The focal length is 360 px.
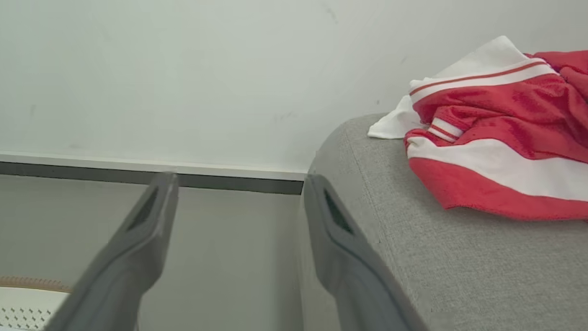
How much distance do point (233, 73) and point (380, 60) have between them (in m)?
0.29

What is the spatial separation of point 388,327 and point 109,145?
2.799 ft

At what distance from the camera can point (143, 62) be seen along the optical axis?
2.248 feet

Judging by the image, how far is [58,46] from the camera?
0.65 metres

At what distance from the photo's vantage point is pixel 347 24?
2.210 ft

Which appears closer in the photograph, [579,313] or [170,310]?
[579,313]

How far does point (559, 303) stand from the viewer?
0.817 ft

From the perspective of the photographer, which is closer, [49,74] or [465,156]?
[465,156]

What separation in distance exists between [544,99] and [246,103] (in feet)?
1.76

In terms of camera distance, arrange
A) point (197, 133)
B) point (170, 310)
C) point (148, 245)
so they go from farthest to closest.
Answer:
1. point (197, 133)
2. point (170, 310)
3. point (148, 245)

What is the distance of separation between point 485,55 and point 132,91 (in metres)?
0.64

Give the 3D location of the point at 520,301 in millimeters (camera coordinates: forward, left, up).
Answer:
(252, -150, -91)

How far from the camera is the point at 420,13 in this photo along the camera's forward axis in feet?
2.20

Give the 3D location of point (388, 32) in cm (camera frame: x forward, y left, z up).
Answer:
(68.5, -17.5, 25.1)

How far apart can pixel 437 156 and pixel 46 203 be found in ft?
2.70

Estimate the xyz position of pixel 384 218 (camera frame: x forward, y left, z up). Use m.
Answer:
(0.342, -0.082, -0.049)

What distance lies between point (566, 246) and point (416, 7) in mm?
514

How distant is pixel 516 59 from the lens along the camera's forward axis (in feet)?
1.17

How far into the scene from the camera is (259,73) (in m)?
0.71

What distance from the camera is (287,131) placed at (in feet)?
2.60

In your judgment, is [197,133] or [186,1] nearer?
[186,1]

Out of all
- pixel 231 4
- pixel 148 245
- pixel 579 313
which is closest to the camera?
pixel 148 245

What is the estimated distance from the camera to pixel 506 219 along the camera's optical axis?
0.31m
